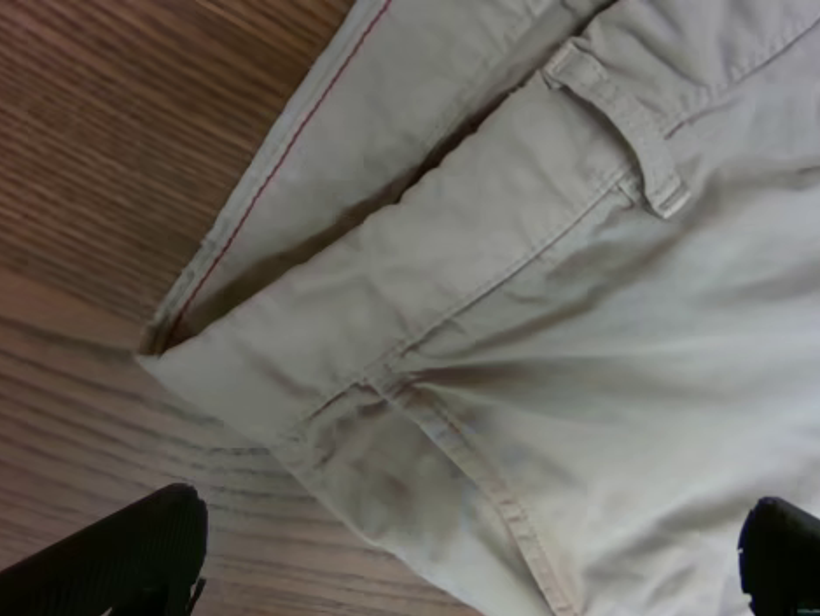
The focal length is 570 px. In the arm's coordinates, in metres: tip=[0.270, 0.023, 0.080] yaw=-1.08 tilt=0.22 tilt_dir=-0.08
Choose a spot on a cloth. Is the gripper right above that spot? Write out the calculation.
Cloth: at (675, 314)
Where the gripper would land: (441, 344)
Error right in the picture ≈ 0.077 m
Error up in the picture ≈ 0.009 m
Picture right, in the arm's axes = (cos(yaw), sin(yaw)) = (cos(-1.08), sin(-1.08)) = (0.471, -0.882)
Picture up, in the arm's axes = (-sin(yaw), cos(yaw)) = (0.882, 0.471)
Move = error right × picture right + error up × picture up = 0.077 × (0.471, -0.882) + 0.009 × (0.882, 0.471) = (0.044, -0.064) m
Target = tip + move = (0.270, 0.023) + (0.044, -0.064) = (0.314, -0.041) m
Length of the move = √(0.044² + (-0.064)²) = 0.078 m
Lined up (within 0.02 m)? 0.078 ≥ 0.02, so no
